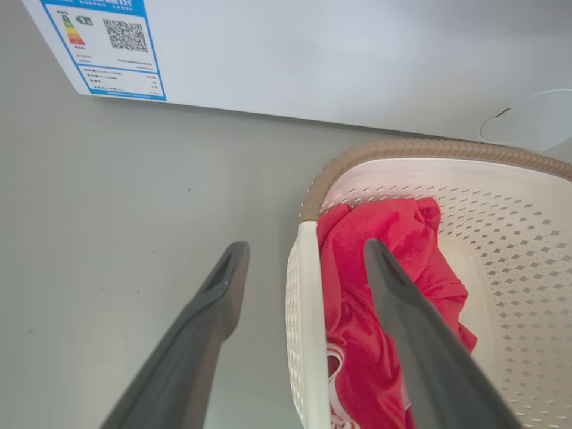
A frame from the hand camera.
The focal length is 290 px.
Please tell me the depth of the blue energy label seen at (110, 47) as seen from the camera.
Estimated at 9.0 inches.
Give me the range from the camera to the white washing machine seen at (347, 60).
9.5 inches, roughly.
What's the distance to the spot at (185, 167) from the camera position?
12.0 inches from the camera.
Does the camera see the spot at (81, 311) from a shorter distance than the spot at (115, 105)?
Yes.
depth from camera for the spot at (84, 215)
11.0 inches, roughly.
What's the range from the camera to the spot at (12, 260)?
It's about 10.0 inches away.
